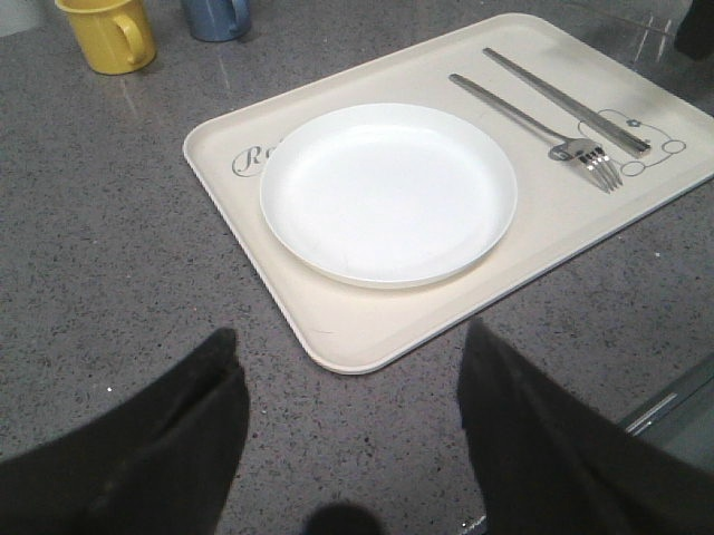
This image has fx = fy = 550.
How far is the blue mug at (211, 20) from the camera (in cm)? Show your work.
True size ~ 6.3 cm
Edges: (187, 20), (250, 20)
Size in pixels = 250 - 187 = 63 px
Distance from the camera = focal length * true size / size in pixels = 550 * 6.3 / 63 = 55.0 cm
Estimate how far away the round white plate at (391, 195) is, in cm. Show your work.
True size ~ 18.1 cm
Edges: (260, 195), (515, 195)
Size in pixels = 515 - 260 = 255 px
Distance from the camera = focal length * true size / size in pixels = 550 * 18.1 / 255 = 39.0 cm
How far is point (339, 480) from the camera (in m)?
0.277
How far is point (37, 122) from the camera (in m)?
0.483
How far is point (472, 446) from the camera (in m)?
0.110
